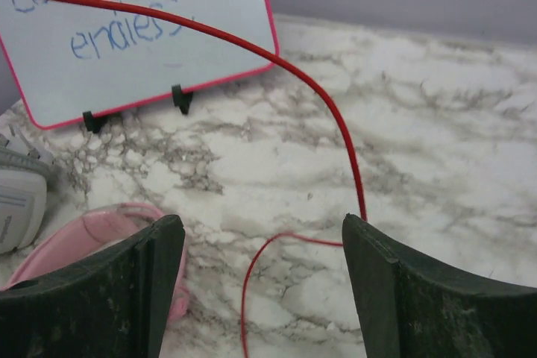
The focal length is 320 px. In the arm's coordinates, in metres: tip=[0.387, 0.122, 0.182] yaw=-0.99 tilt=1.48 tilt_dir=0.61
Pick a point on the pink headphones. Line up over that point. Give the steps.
Pink headphones: pixel (104, 225)
Spot straight below the gripper: (316, 309)
Offset right in the picture ≈ -0.230 m
Offset up in the picture ≈ 0.097 m
Picture right, in the arm's axes = (cos(yaw), sin(yaw)) = (cos(-0.99), sin(-0.99)) = (0.549, -0.836)
Picture up, in the arm's axes = (-sin(yaw), cos(yaw)) = (0.836, 0.549)
Move = offset right × picture right + offset up × picture up = -0.230 × (0.549, -0.836) + 0.097 × (0.836, 0.549) = (-0.045, 0.246) m
New position = tip + move = (0.387, 0.122) + (-0.045, 0.246) = (0.342, 0.368) m
Distance to move = √((-0.045)² + 0.246²) = 0.250 m
Lined up before the move (within 0.02 m)? 0.250 ≥ 0.02, so no
